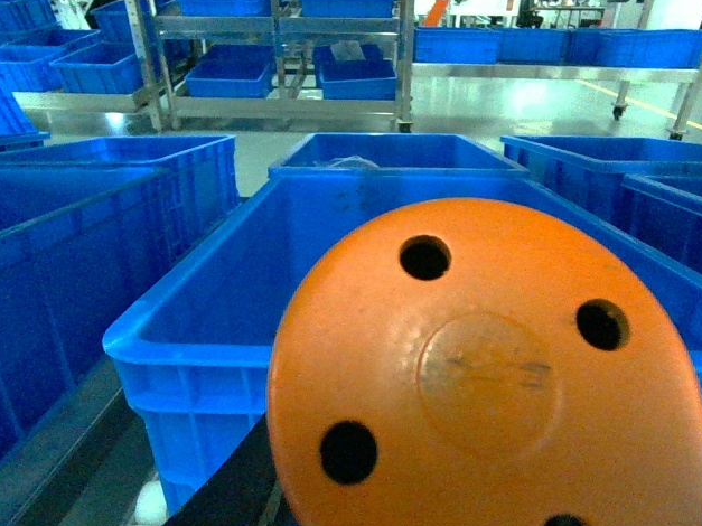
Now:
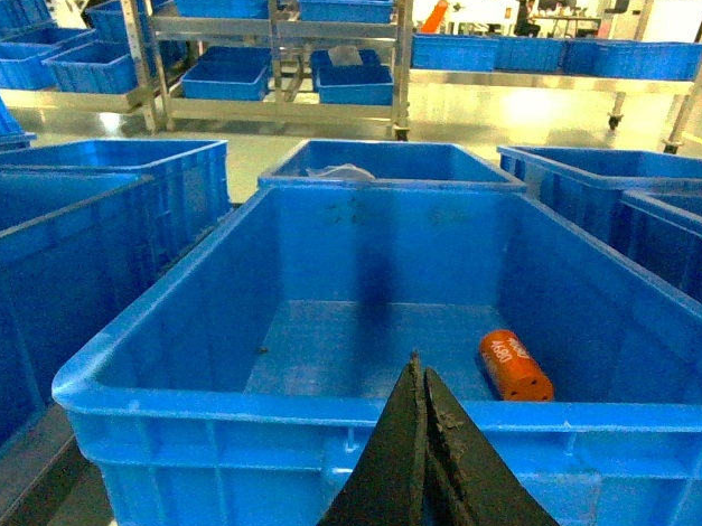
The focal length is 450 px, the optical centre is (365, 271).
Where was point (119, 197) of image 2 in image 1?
[136, 189]
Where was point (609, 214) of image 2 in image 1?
[611, 196]
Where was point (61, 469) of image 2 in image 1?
[95, 439]
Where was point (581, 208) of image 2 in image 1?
[583, 191]
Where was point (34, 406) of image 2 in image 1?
[66, 386]
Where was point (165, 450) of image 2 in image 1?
[203, 399]
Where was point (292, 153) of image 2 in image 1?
[300, 146]
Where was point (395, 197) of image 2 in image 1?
[403, 184]
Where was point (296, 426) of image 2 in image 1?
hidden
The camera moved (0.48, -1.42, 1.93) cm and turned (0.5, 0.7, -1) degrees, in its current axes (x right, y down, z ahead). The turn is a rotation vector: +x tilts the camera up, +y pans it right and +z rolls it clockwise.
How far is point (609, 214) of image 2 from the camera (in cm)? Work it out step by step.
Same point in image 1: (611, 196)
Lens distortion: small
Corrected for the turn = (611, 196) rotated by (-0.5, -0.7, 1) degrees = (605, 205)
Disparity in y = 205 - 214 = -9 px, too small to triangulate
Estimated depth ≈ 60.5 cm
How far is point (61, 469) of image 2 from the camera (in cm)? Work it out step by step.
Same point in image 1: (95, 439)
Lens distortion: small
Corrected for the turn = (95, 439) rotated by (-0.5, -0.7, 1) degrees = (84, 440)
Disparity in y = 440 - 469 = -29 px
Pixels from centre = 440 - 271 = 169 px
Depth = (focal length × move down - pixels from centre × move ahead) / disparity = (450 × (-1.42) - 169 × 1.93) / (-29) = (-639 - 326.17) / (-29) = -965.17 / (-29) = 33.3 cm
